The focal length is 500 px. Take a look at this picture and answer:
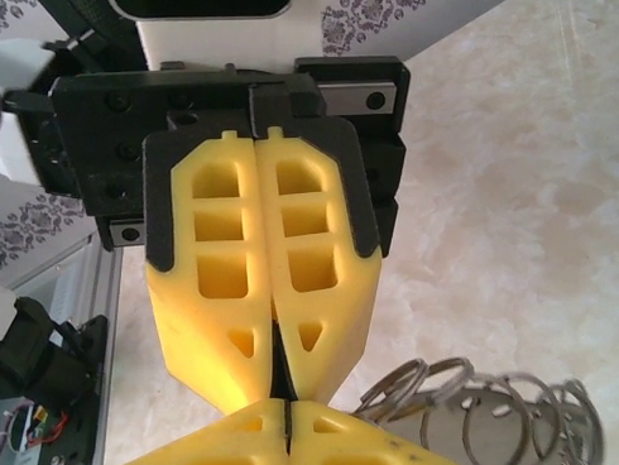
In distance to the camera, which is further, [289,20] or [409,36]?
[409,36]

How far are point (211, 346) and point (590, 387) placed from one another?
0.319 metres

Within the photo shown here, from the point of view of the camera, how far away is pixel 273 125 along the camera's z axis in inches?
4.80

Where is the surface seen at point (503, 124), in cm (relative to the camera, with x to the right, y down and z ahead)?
(20.0, -11.1, 52.2)

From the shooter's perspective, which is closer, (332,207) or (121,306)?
(332,207)

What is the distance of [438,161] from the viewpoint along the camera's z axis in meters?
0.533

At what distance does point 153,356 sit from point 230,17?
1.598 ft

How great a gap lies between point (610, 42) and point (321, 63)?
0.511m

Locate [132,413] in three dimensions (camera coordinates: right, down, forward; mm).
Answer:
(-184, 188, 503)

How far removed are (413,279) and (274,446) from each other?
0.390 m

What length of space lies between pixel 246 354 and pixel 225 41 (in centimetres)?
8.7

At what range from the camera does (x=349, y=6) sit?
68.3 cm

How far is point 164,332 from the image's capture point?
0.341 feet

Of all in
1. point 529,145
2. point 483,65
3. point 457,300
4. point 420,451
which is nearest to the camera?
point 420,451

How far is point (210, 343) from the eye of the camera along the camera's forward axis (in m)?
0.094

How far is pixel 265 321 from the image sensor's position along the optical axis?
0.318 feet

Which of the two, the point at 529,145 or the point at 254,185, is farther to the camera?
the point at 529,145

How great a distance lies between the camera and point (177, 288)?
0.320 feet

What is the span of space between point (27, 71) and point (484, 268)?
1.171 feet

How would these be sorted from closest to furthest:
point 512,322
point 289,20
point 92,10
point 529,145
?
1. point 289,20
2. point 92,10
3. point 512,322
4. point 529,145

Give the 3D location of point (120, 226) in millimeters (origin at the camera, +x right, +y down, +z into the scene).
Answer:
(-63, -2, 163)

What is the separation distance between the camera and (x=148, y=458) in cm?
6.8

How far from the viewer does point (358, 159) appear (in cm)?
11.9
